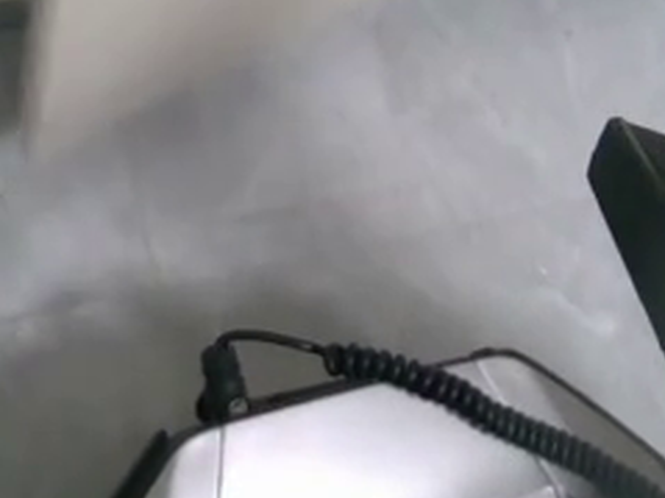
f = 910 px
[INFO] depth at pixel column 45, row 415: 73.1cm
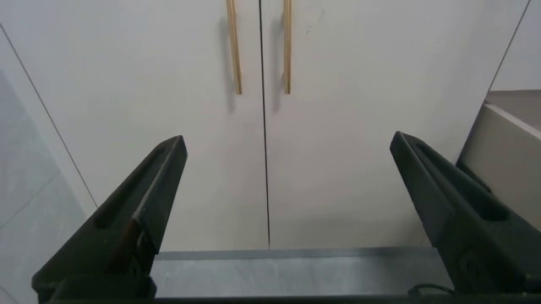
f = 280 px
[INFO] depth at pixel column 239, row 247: 70.3cm
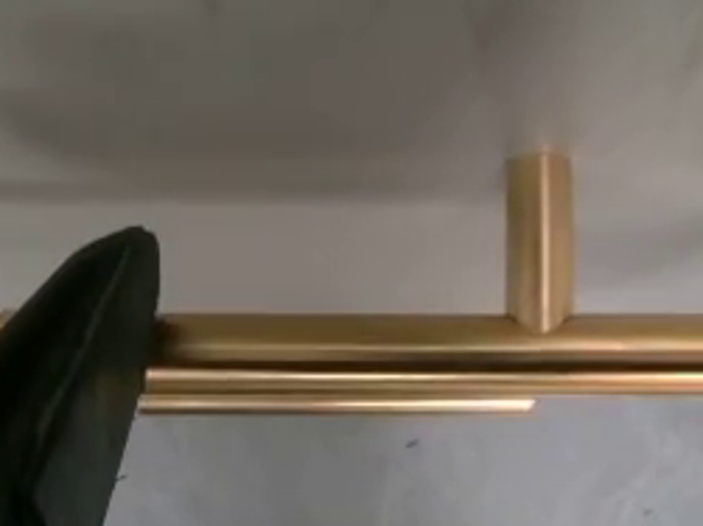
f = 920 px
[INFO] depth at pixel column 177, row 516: 55.2cm
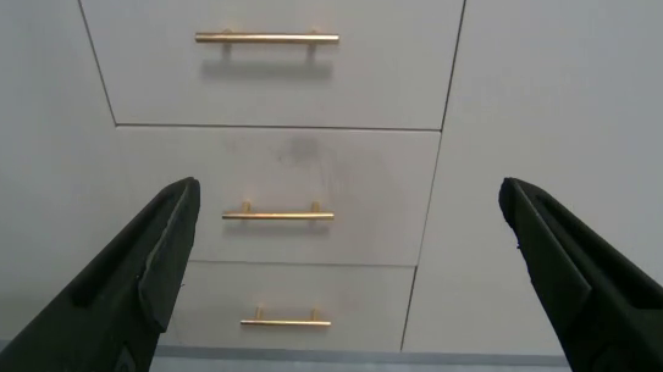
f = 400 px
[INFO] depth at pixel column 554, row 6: 40.4cm
